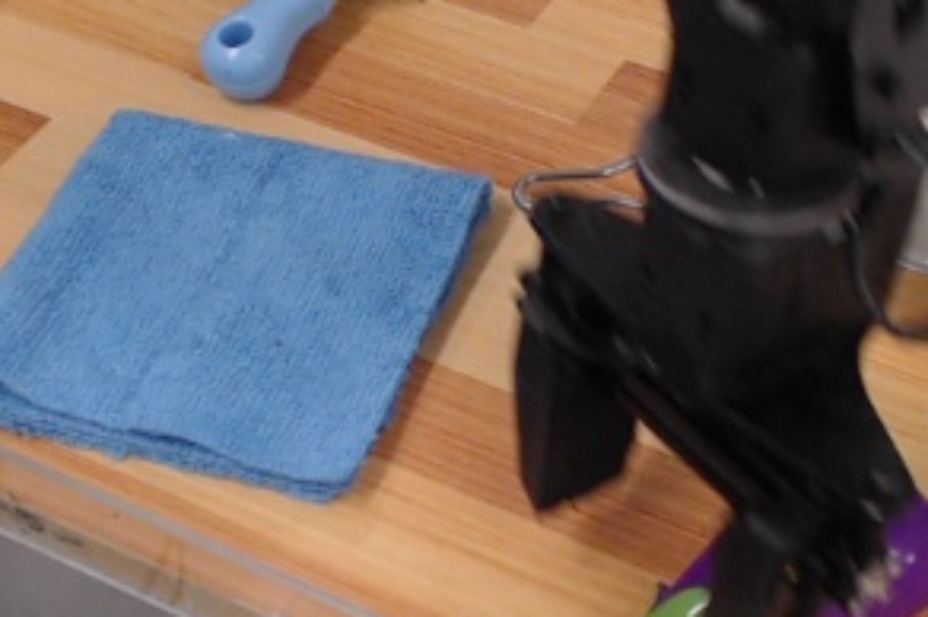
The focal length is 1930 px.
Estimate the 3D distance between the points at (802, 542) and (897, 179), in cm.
6.7
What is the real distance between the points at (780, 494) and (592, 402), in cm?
5.7
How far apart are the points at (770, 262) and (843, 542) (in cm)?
5.6
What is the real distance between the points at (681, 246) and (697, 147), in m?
0.022
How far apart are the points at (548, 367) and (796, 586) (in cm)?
6.9
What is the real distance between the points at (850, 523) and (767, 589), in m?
0.019
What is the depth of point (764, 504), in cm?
35.8
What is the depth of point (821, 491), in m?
0.352
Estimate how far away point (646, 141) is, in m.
0.334
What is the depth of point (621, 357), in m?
0.384
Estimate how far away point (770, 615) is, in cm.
35.8
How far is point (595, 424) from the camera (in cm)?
40.9
